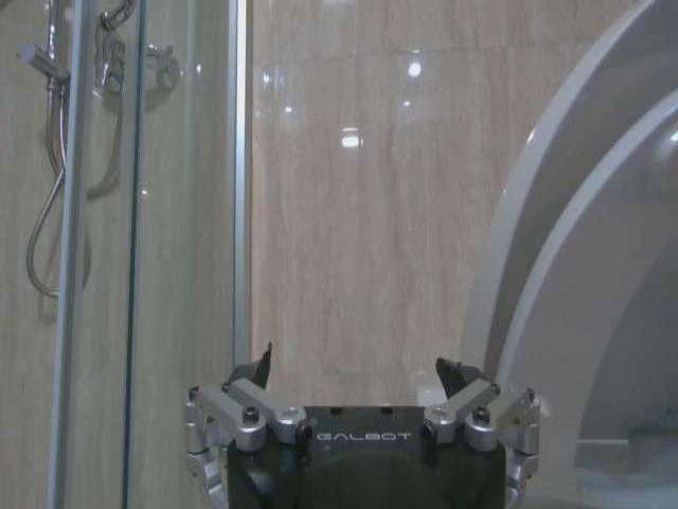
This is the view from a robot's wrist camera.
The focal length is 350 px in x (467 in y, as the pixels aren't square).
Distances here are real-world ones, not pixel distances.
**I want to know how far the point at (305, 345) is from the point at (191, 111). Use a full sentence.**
Between the point at (305, 345) and the point at (191, 111), the distance is 44 centimeters.

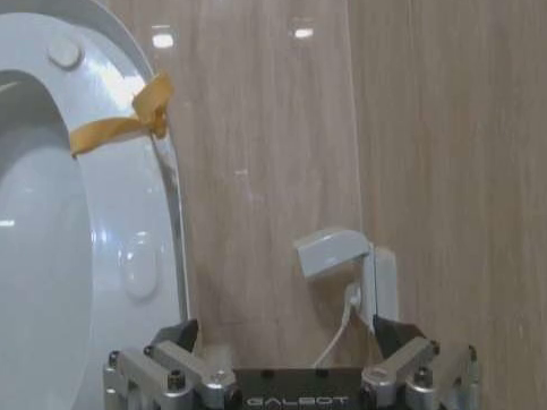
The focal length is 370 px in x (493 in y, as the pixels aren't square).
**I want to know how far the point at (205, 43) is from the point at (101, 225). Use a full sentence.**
Between the point at (205, 43) and the point at (101, 225), the distance is 43 centimeters.

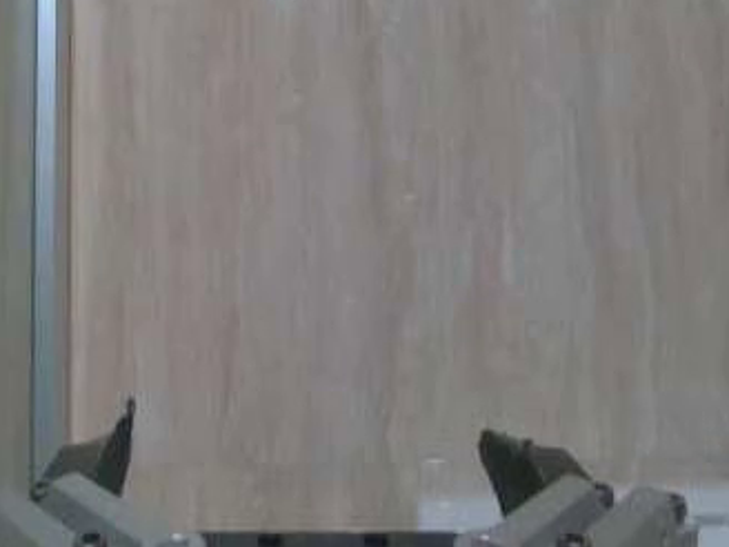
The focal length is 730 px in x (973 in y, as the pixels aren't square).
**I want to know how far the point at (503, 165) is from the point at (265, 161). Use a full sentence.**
Between the point at (503, 165) and the point at (265, 161), the distance is 27 centimeters.

